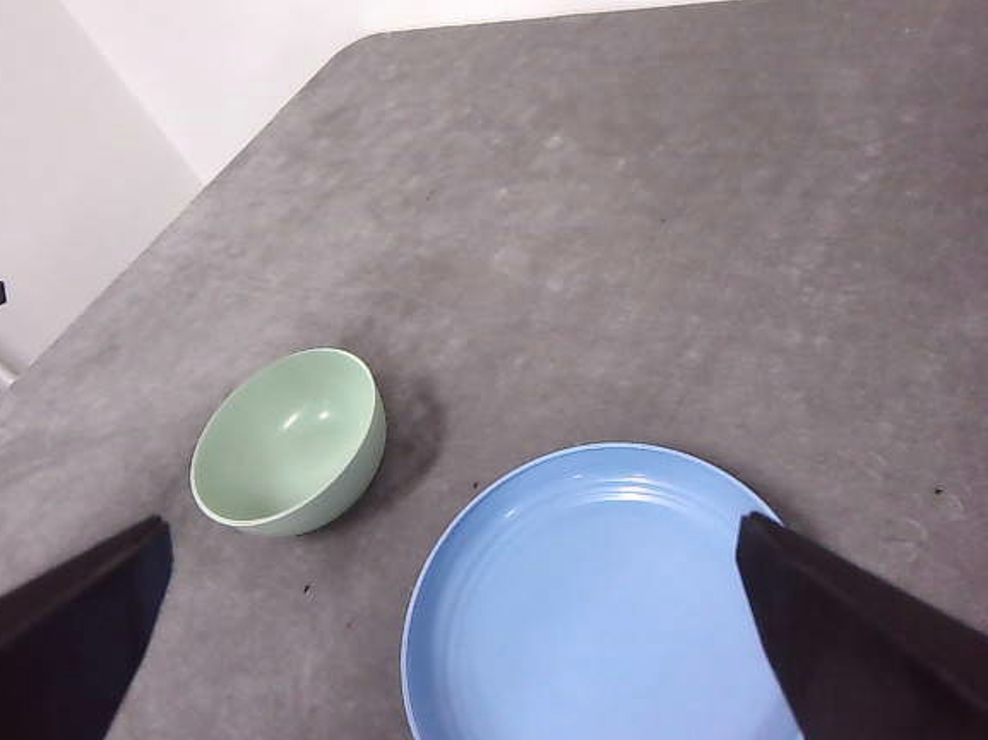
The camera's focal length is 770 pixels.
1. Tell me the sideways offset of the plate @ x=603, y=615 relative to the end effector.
right: 7 centimeters
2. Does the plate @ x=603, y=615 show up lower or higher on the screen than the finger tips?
lower
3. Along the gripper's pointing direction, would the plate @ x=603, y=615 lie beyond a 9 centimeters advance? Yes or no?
yes
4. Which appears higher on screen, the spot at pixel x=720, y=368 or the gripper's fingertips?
the spot at pixel x=720, y=368
